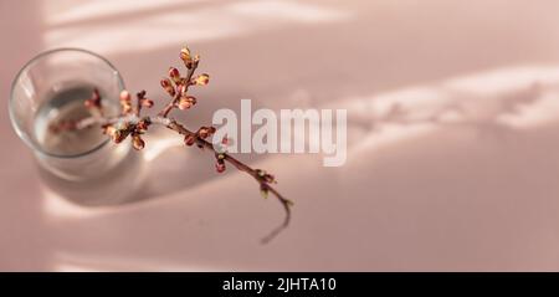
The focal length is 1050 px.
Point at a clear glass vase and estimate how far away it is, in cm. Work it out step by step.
Position in the image: (72, 148)
Edge pixels: (44, 52), (103, 203)
Span in the image = √((103 - 44)² + (203 - 52)²) = 162 px
Actual span ≈ 10.5 cm
Distance from the camera = focal length × actual span / span in the image = 1050 × 10.5 / 162 = 68.1 cm
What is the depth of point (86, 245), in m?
0.690
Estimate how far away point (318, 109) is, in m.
0.715
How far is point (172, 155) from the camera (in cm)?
70.4
